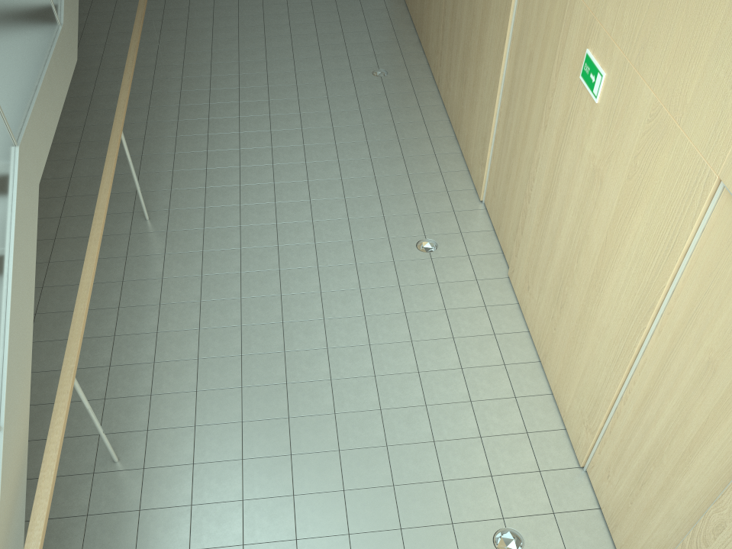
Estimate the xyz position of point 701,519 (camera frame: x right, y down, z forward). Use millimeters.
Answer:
(1521, 1070, 2748)

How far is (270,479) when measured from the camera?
4015 millimetres

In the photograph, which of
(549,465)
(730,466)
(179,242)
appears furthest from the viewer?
(179,242)

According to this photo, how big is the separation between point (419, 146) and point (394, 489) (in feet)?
13.6

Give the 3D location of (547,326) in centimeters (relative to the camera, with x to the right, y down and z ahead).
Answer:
(129, 36, 470)

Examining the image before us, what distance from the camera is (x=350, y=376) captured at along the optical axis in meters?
4.73

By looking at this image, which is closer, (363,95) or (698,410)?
(698,410)

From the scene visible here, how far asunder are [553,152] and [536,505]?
2.30 metres

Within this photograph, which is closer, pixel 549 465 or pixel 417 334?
pixel 549 465

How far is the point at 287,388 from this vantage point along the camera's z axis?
4640 mm

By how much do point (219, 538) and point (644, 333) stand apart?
8.70 feet

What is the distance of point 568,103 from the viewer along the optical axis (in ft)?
14.4

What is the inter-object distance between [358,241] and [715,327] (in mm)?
3564

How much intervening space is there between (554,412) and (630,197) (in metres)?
1.59

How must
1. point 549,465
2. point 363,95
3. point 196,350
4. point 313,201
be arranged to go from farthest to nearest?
1. point 363,95
2. point 313,201
3. point 196,350
4. point 549,465

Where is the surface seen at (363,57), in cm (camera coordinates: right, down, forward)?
(-3, -245, 876)

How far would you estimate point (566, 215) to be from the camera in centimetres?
438

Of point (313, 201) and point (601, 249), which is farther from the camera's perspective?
point (313, 201)

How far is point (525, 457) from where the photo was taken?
416 cm

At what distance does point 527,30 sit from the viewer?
17.1 feet

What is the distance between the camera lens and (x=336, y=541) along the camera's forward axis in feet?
12.0

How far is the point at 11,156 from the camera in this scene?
12.3ft

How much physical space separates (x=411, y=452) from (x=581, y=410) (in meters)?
1.12
